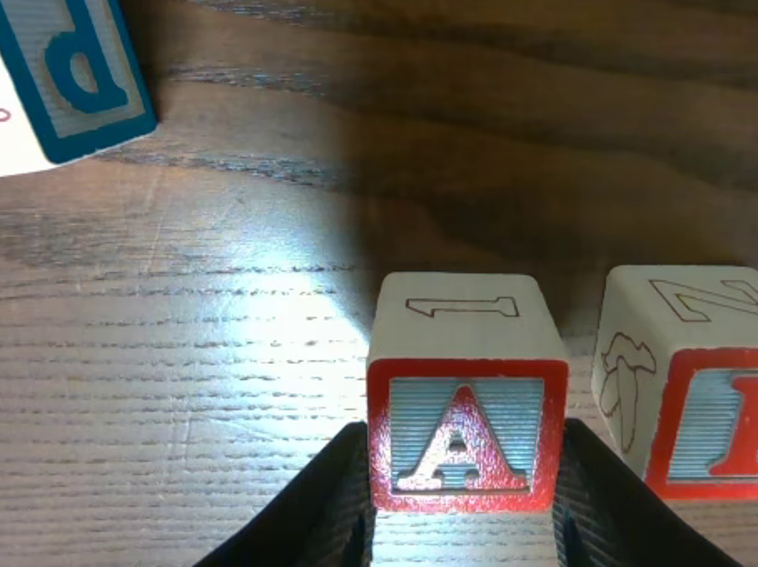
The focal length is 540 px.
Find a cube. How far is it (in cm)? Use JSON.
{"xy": [723, 369], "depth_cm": 7.9}
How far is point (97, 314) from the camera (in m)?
0.104
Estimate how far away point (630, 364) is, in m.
0.093
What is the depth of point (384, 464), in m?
0.081
